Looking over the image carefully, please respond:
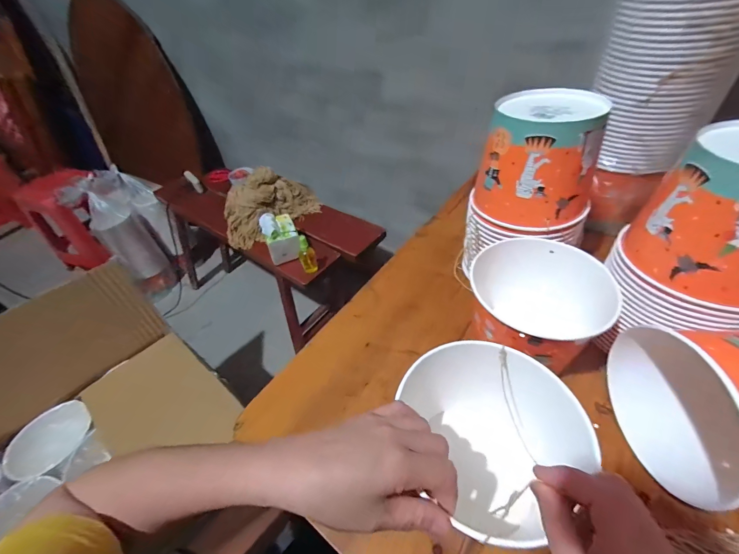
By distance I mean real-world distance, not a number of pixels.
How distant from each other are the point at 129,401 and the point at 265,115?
113.7 centimetres

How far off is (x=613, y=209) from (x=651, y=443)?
1.273 ft

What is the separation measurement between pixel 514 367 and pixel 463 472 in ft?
0.470

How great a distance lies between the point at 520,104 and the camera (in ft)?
1.374

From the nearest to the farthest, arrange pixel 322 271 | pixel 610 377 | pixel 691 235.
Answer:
pixel 691 235
pixel 610 377
pixel 322 271

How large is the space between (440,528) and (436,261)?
45.7 centimetres

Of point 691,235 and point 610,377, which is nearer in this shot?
point 691,235

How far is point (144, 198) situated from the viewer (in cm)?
142.6

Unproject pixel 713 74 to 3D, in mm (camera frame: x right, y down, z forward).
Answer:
(463, -272, 430)

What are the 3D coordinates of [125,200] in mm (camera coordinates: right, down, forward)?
(-1014, -317, 1328)

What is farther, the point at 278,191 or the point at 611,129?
the point at 278,191

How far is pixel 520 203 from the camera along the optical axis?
424 mm

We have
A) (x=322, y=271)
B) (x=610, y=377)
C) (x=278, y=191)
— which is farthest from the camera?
(x=278, y=191)

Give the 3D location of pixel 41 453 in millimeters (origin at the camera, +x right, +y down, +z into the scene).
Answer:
(-704, 379, 684)

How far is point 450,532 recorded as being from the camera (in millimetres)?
331

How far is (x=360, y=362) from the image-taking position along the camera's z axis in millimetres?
485

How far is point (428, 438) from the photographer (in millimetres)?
251

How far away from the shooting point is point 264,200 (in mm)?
1085

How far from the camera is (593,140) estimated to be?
1.218 feet

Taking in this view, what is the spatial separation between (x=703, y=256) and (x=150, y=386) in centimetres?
121.3

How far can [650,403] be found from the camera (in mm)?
371

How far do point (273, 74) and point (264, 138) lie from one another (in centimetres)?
28.7
